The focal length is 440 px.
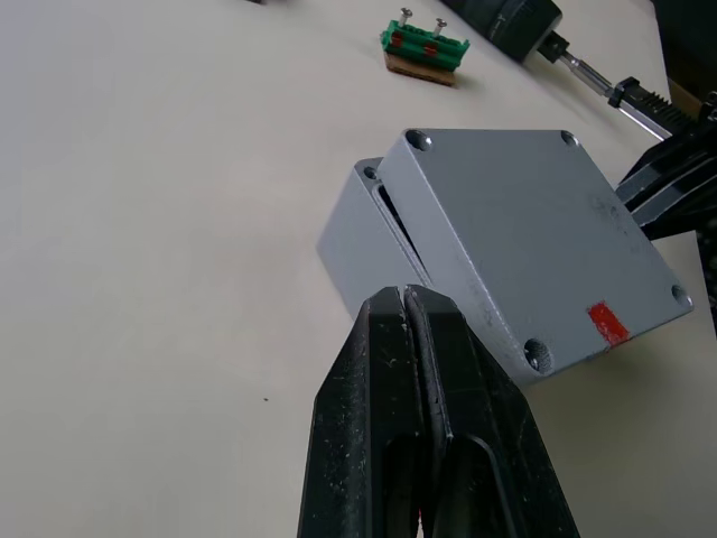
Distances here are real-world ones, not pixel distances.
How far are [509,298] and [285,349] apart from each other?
69 mm

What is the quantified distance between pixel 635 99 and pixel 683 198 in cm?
7.8

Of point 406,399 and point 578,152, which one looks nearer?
point 406,399

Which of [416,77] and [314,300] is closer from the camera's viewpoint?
[314,300]

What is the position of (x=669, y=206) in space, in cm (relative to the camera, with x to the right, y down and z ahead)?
(11.8, -2.3, 16.5)

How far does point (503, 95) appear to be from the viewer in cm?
26.6

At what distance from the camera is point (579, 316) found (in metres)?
0.106

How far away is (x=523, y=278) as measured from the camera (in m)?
0.101

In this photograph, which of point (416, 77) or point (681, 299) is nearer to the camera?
point (681, 299)

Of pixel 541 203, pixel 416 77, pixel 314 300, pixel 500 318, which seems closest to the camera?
pixel 500 318

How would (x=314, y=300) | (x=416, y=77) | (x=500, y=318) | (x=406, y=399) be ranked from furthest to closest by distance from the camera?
(x=416, y=77) > (x=314, y=300) > (x=500, y=318) > (x=406, y=399)

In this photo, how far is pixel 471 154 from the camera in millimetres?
115

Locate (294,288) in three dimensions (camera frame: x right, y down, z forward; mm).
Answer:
(-21, 7, 145)

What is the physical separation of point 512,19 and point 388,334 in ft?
0.897

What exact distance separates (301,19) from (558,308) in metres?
0.199

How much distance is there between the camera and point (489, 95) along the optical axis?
0.259 meters

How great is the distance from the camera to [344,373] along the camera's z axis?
0.069 meters

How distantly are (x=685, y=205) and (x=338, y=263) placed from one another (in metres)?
0.131

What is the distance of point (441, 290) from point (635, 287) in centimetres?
5.8

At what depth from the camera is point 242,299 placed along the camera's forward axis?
0.136m

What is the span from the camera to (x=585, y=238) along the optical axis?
11.8cm

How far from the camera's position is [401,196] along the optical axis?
0.365 ft

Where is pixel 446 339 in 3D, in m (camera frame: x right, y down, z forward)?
(0.015, 0.012, 0.076)
